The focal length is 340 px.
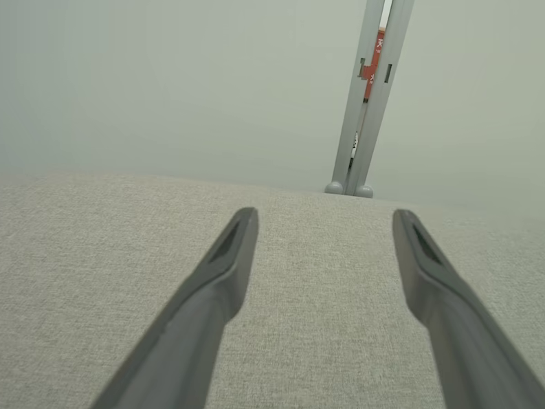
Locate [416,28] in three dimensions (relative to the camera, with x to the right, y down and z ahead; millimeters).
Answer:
(263, -323, 580)

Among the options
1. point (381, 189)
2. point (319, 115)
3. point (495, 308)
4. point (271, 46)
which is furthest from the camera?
point (381, 189)

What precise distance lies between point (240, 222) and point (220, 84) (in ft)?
1.998

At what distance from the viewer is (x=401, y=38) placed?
1.934 ft

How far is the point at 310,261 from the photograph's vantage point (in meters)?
0.288

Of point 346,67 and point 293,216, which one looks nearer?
point 293,216

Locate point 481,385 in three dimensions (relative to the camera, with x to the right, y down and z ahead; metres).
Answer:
(0.036, 0.032, 0.054)

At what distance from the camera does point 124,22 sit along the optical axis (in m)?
0.607

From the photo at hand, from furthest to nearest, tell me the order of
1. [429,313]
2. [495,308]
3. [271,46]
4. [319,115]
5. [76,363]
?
[319,115] → [271,46] → [495,308] → [76,363] → [429,313]

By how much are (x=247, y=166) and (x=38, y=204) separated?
1.431 feet

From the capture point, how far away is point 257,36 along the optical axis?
23.89 inches

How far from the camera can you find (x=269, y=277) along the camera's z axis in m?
0.268

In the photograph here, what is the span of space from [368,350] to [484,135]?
649 mm

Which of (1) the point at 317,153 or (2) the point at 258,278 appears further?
(1) the point at 317,153

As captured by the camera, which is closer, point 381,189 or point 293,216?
point 293,216

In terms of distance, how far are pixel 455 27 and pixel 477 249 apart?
46.7cm

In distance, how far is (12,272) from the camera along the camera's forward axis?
0.260 meters

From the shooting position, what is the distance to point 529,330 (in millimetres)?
235

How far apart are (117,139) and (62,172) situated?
32.1cm

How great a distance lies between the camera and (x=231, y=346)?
21.4 cm

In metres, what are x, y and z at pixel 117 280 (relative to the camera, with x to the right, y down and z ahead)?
(-0.112, 0.056, 0.257)

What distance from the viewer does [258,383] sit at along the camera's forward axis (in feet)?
0.638
